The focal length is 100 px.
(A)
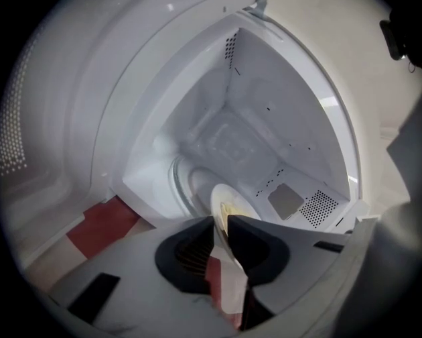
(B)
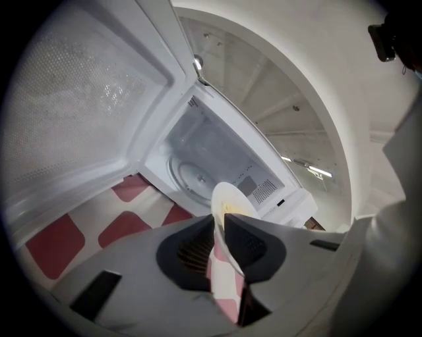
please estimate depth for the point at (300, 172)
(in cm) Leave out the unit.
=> 368.3
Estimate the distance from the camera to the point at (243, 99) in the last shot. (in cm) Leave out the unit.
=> 331.7
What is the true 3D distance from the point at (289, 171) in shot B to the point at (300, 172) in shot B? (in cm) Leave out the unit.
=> 505.8
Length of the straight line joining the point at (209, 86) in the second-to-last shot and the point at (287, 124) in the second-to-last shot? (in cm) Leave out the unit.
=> 15.8
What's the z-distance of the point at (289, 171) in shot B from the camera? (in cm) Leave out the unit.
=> 19.2
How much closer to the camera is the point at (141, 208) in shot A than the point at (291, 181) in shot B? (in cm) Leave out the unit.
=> 10.7
